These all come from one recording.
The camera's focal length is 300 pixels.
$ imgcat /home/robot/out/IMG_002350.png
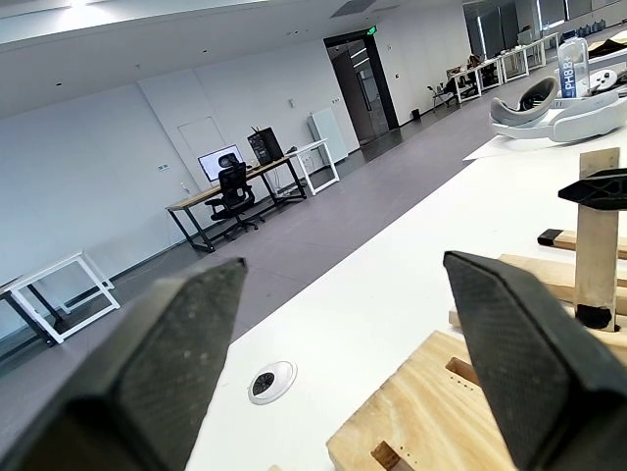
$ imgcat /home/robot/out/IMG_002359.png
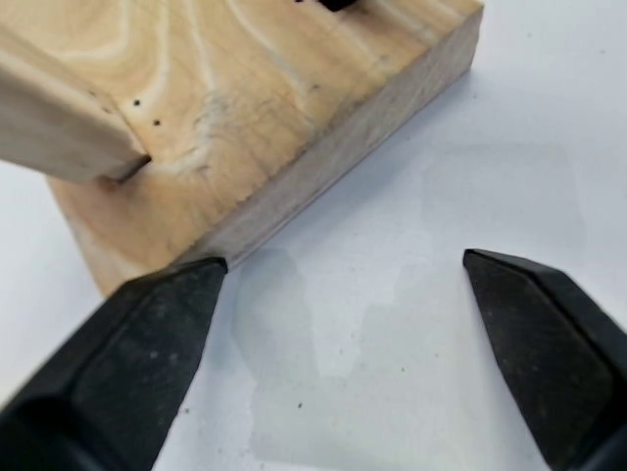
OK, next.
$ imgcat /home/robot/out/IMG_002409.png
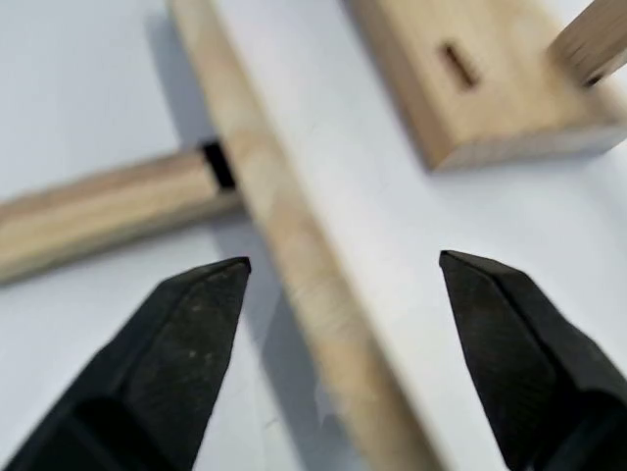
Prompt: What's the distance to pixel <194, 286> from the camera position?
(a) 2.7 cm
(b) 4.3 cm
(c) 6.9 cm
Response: c

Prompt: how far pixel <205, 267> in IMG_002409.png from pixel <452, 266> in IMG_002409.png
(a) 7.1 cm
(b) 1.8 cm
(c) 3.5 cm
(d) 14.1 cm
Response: a

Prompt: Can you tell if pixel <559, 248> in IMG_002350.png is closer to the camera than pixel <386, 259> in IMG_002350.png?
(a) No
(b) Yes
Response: b

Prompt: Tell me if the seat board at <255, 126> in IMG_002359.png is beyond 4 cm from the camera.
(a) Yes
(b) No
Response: a

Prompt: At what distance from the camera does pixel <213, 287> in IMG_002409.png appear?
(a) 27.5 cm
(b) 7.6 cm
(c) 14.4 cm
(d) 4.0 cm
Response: b

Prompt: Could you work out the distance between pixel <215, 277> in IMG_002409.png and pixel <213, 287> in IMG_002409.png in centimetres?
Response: 0.3 cm

